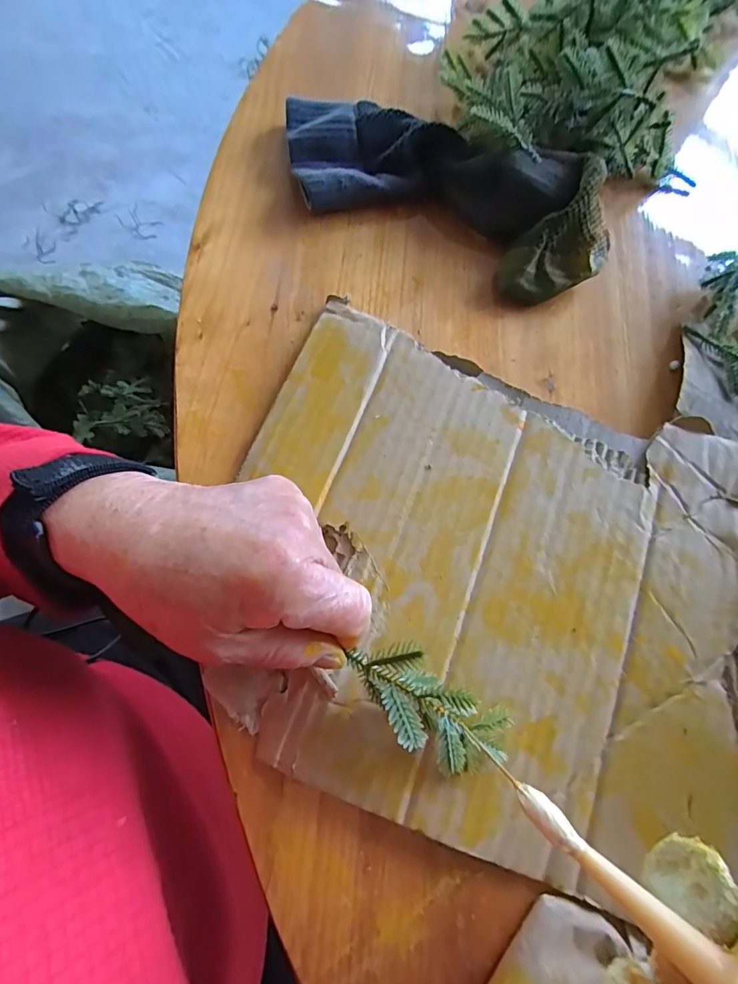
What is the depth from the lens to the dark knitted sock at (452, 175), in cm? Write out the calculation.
Edge pixels: (290, 167), (609, 242)
Physical size parallel to the image plane ≈ 21.6 cm
Size in the image = √((609 − 290)² + (242 − 167)²) = 328 px
Focal length ≈ 470 px
Distance from the camera = focal length × physical size ÷ size in the image = 470 × 21.6 ÷ 328 = 31.0 cm
